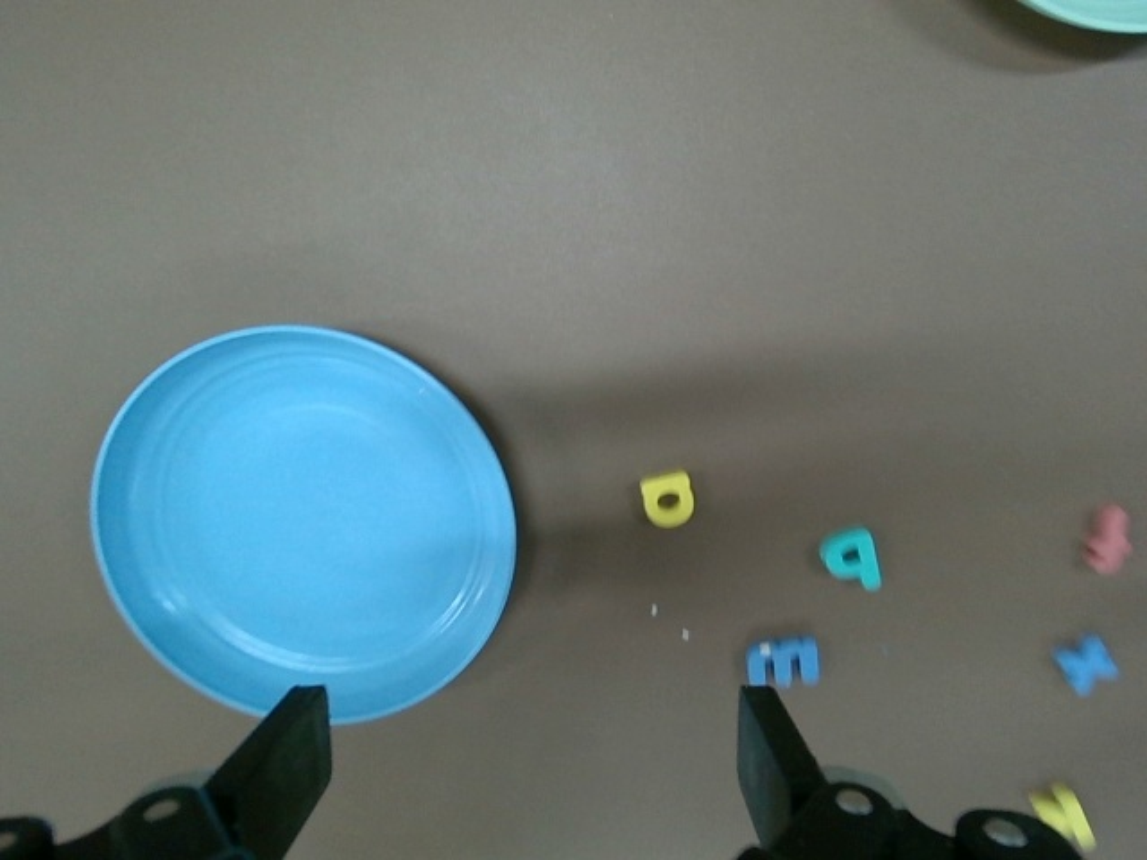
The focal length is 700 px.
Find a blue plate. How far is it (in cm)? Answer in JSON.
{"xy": [301, 522], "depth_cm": 34.2}
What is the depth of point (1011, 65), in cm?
30.4
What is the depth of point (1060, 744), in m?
0.38
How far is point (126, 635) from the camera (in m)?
0.36
